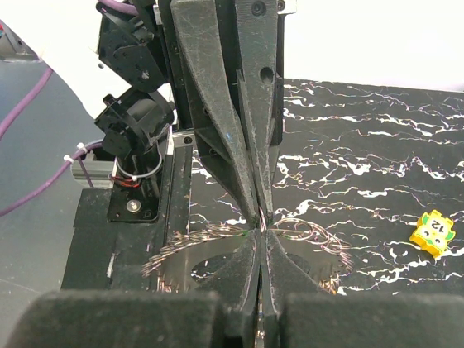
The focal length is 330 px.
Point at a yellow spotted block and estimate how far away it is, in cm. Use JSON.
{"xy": [432, 235], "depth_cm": 49.6}
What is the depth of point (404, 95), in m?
0.710
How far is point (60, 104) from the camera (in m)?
0.558
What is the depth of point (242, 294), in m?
0.076
